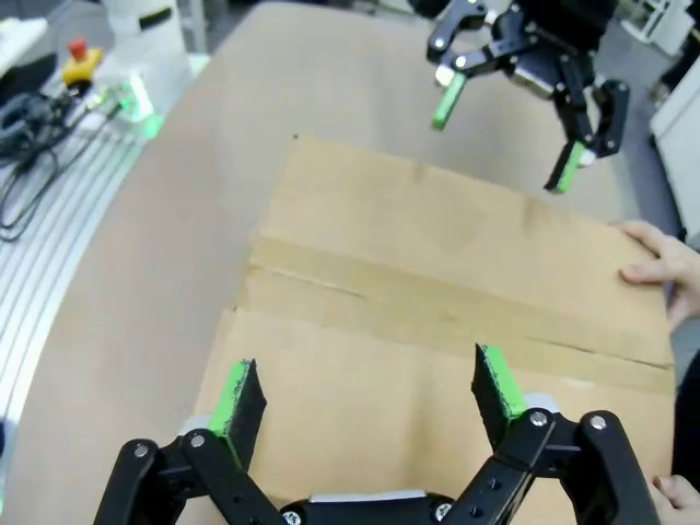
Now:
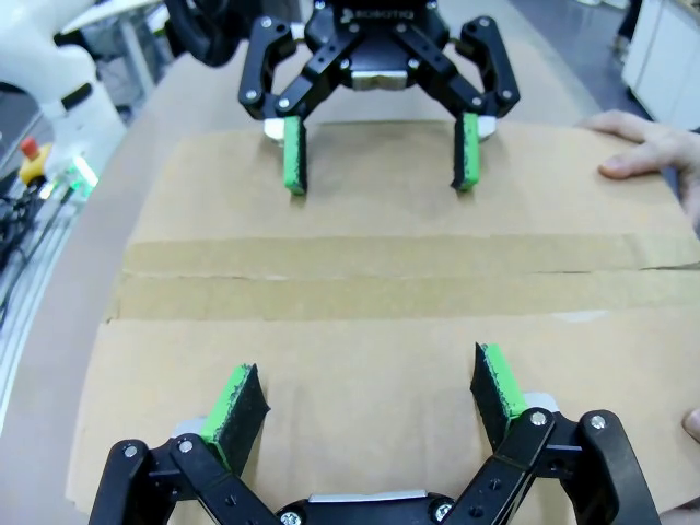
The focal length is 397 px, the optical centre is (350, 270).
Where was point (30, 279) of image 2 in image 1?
[59, 187]
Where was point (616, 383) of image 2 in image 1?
hidden
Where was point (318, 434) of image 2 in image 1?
[400, 424]
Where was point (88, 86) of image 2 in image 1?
[168, 11]
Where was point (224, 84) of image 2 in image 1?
[305, 51]
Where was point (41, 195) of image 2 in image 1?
[86, 103]
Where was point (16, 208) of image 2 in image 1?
[53, 109]
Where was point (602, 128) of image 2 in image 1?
[632, 234]
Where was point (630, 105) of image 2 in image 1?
[650, 152]
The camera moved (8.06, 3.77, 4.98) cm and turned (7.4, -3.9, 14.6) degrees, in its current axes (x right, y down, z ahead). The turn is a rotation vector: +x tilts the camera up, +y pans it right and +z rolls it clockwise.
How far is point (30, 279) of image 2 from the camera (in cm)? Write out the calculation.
Same point in image 1: (59, 187)
Lens distortion: too large to triangulate
Depth by eye ≈ 49.0 cm
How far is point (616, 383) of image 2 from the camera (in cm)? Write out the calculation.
Same point in image 1: hidden, so can't triangulate
Depth by eye ≈ 14.1 cm
